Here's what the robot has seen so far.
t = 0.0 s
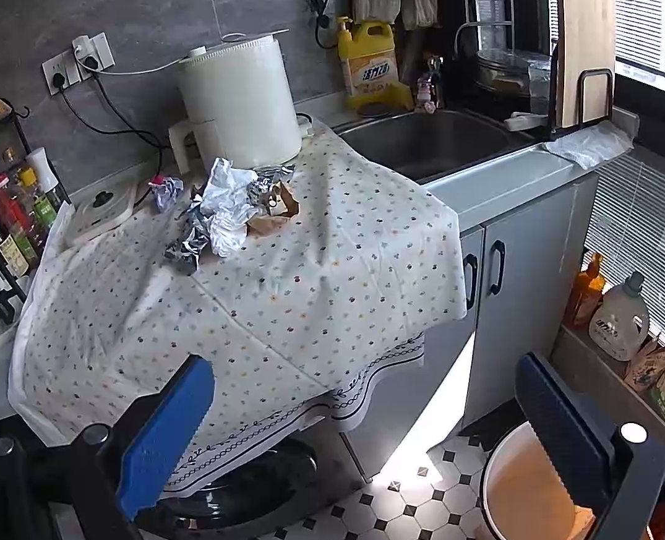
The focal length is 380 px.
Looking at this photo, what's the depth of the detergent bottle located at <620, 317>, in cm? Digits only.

74.4

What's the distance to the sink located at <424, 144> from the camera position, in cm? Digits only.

87.8

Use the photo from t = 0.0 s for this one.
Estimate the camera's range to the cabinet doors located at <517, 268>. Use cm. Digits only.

66.3

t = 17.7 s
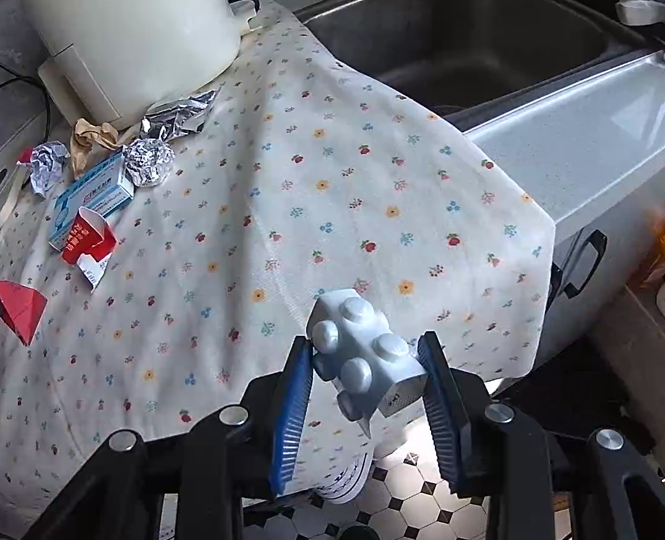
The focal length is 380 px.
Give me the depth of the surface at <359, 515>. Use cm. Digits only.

90.5

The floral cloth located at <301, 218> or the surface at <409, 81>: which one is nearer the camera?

floral cloth located at <301, 218>

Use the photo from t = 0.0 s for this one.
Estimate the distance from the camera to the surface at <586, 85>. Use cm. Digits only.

52.1

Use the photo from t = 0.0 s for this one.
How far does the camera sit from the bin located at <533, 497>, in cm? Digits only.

54.6

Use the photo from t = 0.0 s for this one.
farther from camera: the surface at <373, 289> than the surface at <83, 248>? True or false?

False.

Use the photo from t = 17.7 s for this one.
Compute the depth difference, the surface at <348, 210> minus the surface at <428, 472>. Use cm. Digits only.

-69.8

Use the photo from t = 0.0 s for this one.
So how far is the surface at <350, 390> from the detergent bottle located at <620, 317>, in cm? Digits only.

70.8

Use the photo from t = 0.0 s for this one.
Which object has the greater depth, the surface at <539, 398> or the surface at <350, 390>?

surface at <350, 390>

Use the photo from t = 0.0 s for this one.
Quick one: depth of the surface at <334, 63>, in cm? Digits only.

86.5

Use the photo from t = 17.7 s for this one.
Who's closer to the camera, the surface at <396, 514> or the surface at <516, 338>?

surface at <516, 338>

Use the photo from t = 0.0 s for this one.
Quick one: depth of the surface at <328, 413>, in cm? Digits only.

60.7

